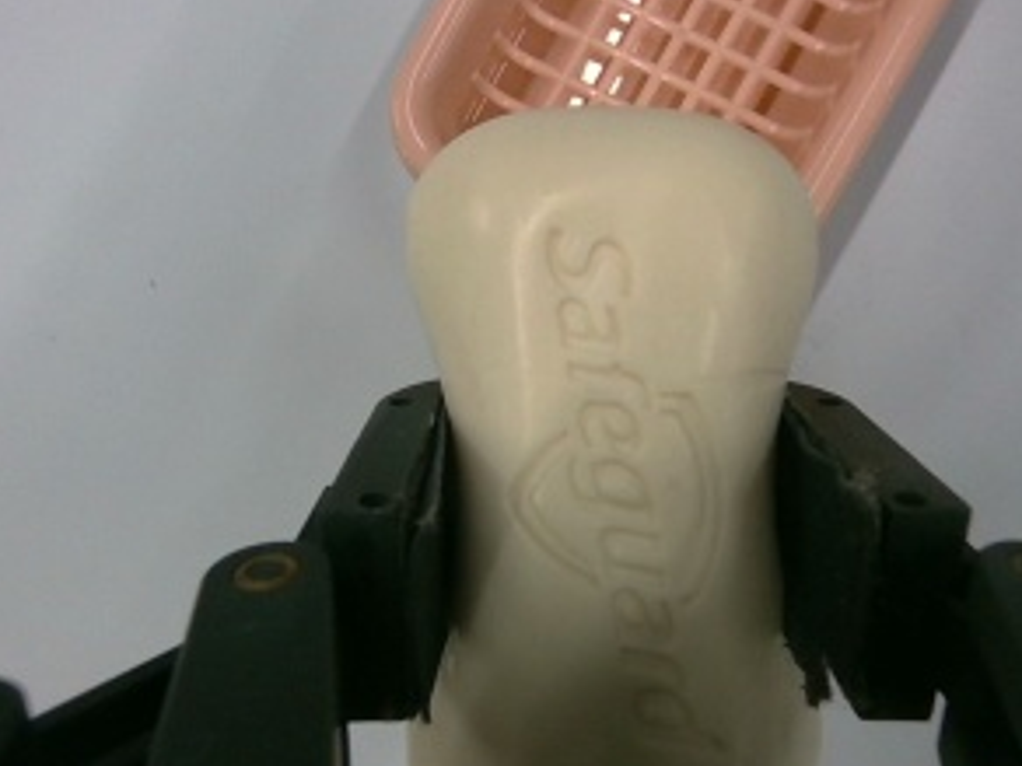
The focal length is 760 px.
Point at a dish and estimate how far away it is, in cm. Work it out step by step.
Pixel: (645, 47)
Edges: (393, 96), (925, 96)
Size in the image = 925 - 393 = 532 px
Physical size: about 11.6 cm
Distance from the camera = focal length * physical size / size in the image = 760 * 11.6 / 532 = 16.6 cm
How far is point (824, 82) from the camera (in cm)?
15.5
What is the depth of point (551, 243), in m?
0.08
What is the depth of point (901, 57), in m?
0.14
